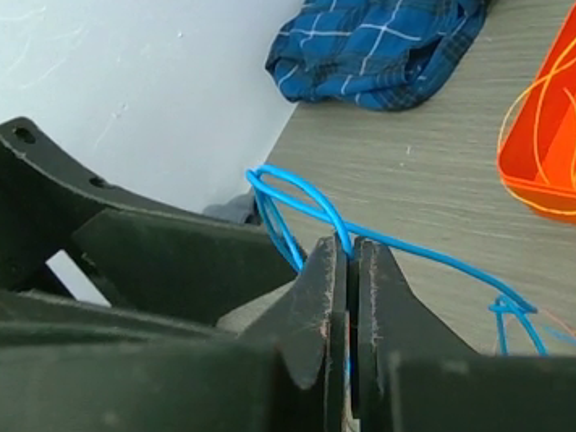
> I'd like the distance from the camera to the surface at (x=99, y=41). (in cm) Format: JSON
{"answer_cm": 76.6}
> If you stretched a string from the surface at (x=99, y=41) straight to the surface at (x=398, y=287), how long would it be, in cm? Format: JSON
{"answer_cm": 73.2}
> Along the viewing direction, how far away is the surface at (x=398, y=287), in cm? Format: JSON
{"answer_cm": 11.0}
> Does the surface at (x=253, y=266) lie farther from the camera than the surface at (x=455, y=285)? Format: JSON
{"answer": false}
